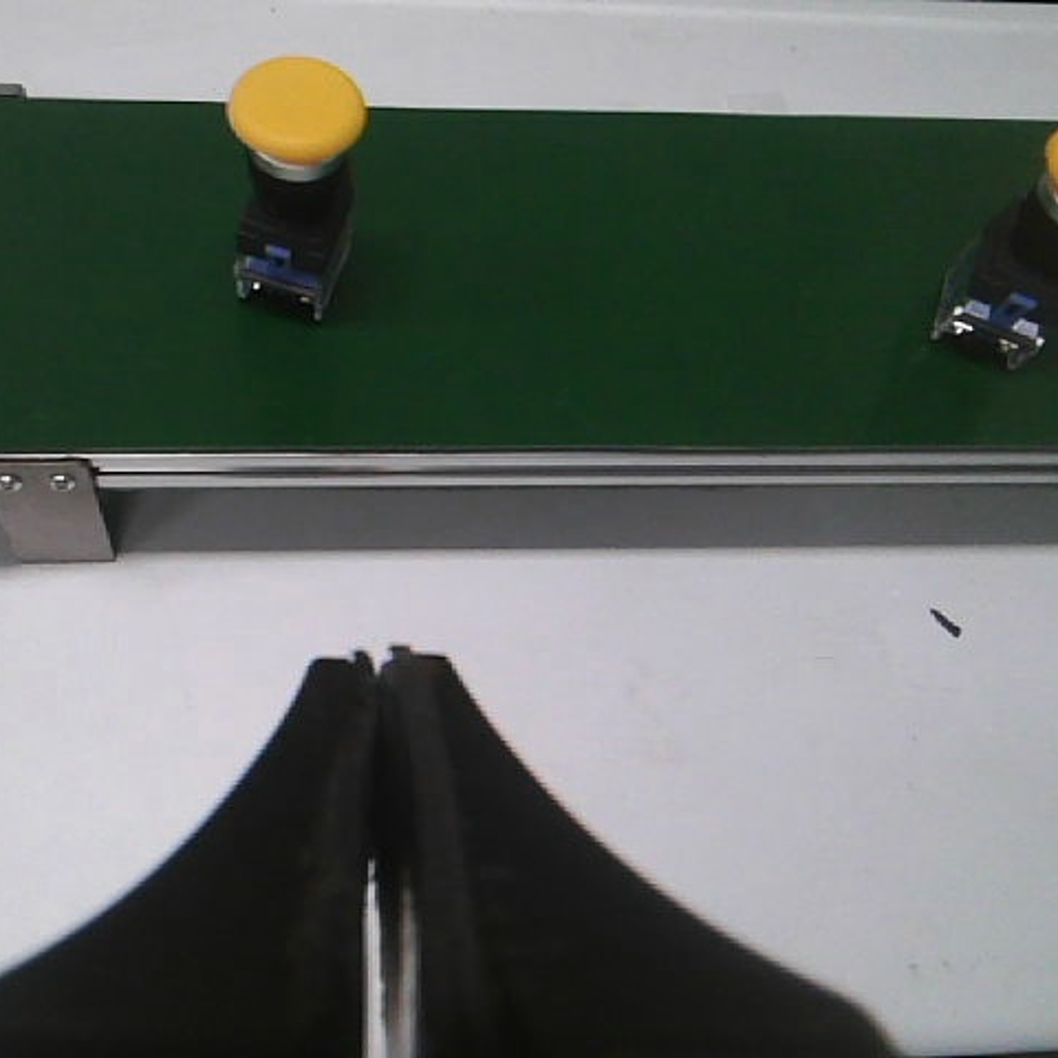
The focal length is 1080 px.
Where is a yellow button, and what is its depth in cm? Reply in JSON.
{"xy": [294, 109], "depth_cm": 30.5}
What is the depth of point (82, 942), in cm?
6.6
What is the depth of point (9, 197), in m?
0.372
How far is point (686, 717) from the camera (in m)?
0.369
